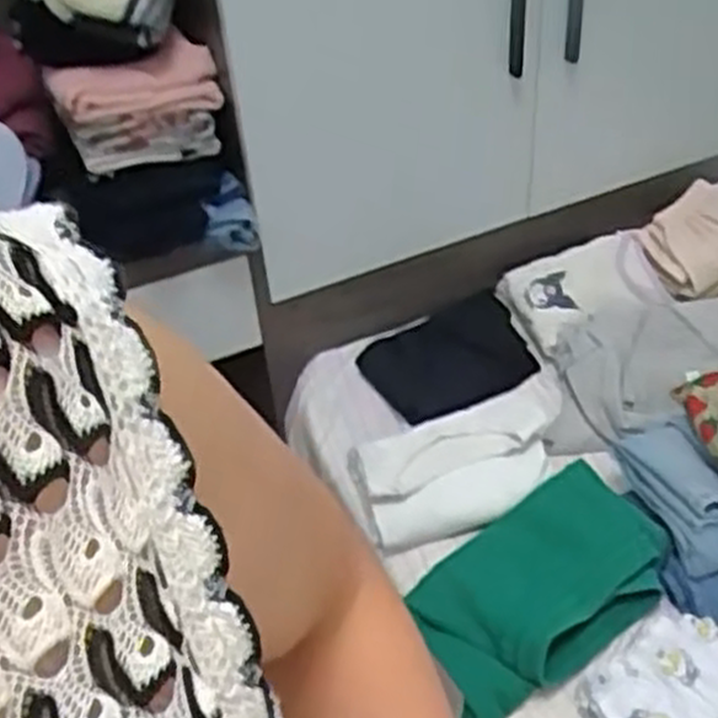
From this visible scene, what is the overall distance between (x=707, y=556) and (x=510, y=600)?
0.217 metres

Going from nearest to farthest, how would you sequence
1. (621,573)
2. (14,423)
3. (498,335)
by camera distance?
1. (14,423)
2. (621,573)
3. (498,335)

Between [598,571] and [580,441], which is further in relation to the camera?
[580,441]

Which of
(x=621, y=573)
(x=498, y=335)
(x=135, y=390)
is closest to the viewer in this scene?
(x=135, y=390)

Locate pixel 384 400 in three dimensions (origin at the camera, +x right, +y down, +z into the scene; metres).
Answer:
(0.035, 0.057, 1.328)

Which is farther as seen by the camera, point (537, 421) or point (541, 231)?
point (541, 231)

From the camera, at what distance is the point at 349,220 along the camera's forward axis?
1.597 metres

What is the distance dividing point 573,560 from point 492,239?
516 mm

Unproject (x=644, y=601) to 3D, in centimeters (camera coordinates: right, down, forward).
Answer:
(30.9, 26.3, 103.5)

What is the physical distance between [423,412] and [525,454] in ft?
0.626

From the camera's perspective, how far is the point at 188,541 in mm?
208

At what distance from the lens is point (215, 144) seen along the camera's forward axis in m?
1.153

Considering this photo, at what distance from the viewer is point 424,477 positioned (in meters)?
1.193

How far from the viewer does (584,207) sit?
141.6 centimetres

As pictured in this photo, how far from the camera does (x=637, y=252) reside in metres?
1.402

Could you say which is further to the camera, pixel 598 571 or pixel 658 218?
pixel 658 218

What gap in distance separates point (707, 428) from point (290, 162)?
0.778 meters

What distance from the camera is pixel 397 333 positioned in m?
1.367

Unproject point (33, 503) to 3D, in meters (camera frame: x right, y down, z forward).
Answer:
(-0.059, 0.026, 0.175)

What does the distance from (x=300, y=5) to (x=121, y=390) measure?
115.7cm

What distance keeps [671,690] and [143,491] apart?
0.874 meters

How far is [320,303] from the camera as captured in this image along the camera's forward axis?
54.98 inches

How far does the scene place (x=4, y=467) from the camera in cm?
17.3
